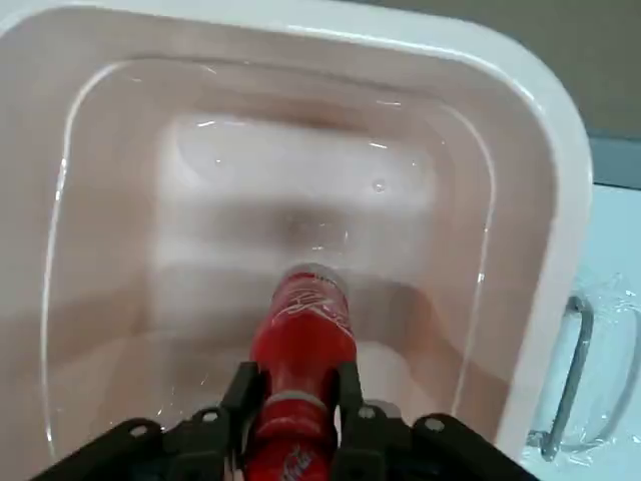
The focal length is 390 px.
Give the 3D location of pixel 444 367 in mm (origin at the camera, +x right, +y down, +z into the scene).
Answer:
(67, 68, 210)

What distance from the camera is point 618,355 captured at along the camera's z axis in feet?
0.914

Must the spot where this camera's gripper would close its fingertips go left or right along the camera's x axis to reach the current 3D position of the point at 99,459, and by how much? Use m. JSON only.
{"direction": "left", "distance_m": 0.044}

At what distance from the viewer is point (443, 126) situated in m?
0.193

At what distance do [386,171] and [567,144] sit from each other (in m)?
0.144

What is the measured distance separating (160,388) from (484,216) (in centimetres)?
26.8

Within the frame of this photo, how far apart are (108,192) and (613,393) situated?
1.220 feet

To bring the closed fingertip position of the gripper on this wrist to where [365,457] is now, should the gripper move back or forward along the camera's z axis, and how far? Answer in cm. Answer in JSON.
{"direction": "back", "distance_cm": 7.4}

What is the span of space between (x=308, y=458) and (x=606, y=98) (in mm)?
286

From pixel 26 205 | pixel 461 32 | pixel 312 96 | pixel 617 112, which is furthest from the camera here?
pixel 617 112

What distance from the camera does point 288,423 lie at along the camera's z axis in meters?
0.112

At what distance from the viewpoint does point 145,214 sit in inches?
10.50

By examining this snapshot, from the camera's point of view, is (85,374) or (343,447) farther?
(85,374)

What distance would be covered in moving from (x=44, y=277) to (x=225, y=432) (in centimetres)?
14.0

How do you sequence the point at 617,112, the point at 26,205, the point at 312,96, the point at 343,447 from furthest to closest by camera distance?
the point at 617,112, the point at 312,96, the point at 26,205, the point at 343,447

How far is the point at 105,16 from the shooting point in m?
0.133

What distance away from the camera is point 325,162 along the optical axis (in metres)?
0.267

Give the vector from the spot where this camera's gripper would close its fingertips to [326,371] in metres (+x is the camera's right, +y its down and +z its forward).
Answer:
(0.010, -0.007, -0.012)

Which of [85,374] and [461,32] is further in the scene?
[85,374]

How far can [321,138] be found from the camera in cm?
26.4

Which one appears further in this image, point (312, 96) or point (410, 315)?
point (410, 315)

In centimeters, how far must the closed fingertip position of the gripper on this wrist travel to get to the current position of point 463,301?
9.4

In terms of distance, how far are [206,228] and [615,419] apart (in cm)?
33.6

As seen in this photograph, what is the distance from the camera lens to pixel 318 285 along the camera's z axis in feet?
0.745

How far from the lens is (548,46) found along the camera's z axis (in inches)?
9.83

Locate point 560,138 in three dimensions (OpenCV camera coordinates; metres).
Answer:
(0.079, -0.034, 0.127)

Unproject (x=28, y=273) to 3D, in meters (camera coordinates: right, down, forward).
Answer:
(-0.133, 0.014, 0.175)
